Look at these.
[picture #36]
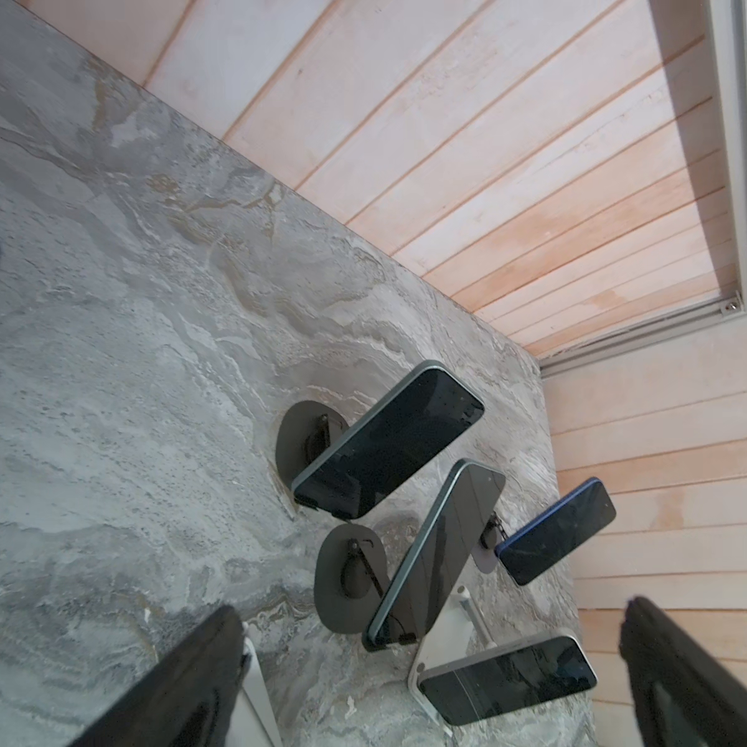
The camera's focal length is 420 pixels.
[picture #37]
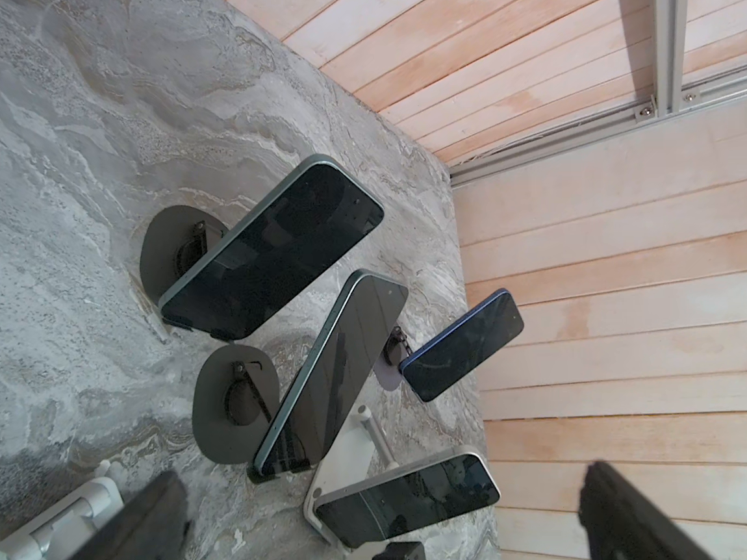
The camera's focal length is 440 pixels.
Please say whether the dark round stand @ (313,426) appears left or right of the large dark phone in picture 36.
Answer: left
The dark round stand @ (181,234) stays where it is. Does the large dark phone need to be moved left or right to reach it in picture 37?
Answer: left
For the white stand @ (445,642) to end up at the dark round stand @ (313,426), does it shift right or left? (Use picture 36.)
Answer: left
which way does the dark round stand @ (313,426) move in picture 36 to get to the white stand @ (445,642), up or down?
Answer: down
